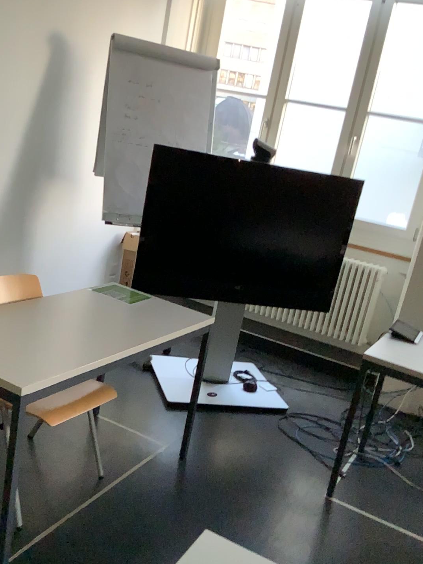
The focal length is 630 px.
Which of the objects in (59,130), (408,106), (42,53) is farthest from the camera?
(408,106)

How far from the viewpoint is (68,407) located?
2.23m

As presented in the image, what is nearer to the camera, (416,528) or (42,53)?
(416,528)

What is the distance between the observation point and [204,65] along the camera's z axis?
395 cm

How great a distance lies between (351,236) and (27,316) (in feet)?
9.44

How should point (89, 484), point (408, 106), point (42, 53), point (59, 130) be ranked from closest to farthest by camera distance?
point (89, 484)
point (42, 53)
point (59, 130)
point (408, 106)

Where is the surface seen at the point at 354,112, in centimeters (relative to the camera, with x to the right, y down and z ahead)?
(101, -119, 450)

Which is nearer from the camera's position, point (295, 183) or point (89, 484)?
point (89, 484)

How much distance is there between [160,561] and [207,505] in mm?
442

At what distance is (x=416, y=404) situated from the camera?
13.2ft

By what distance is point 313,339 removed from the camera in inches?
184

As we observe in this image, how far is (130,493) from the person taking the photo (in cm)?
264

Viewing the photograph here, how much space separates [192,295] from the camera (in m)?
3.71

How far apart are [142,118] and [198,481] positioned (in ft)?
7.12

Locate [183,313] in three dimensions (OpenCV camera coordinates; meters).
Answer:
(-0.12, 0.14, 2.75)

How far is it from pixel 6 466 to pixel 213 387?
2.03 metres

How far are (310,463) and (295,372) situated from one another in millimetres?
1271

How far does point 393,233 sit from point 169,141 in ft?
5.88

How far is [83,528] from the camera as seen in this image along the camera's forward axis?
92.6 inches

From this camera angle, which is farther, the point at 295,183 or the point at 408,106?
the point at 408,106

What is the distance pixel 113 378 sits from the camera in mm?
3745

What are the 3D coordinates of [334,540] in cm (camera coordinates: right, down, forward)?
(51, 108, 259)

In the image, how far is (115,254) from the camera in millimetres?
4592
